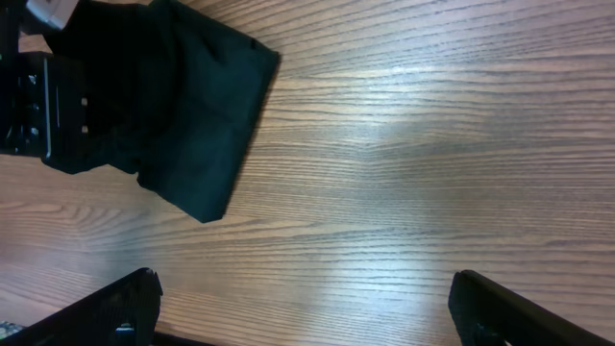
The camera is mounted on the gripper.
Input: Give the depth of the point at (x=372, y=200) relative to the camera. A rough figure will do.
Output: Approximately 333 mm
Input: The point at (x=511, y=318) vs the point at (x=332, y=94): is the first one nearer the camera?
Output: Yes
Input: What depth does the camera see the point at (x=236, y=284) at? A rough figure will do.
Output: Approximately 419 mm
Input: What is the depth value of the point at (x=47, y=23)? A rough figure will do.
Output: Approximately 225 mm
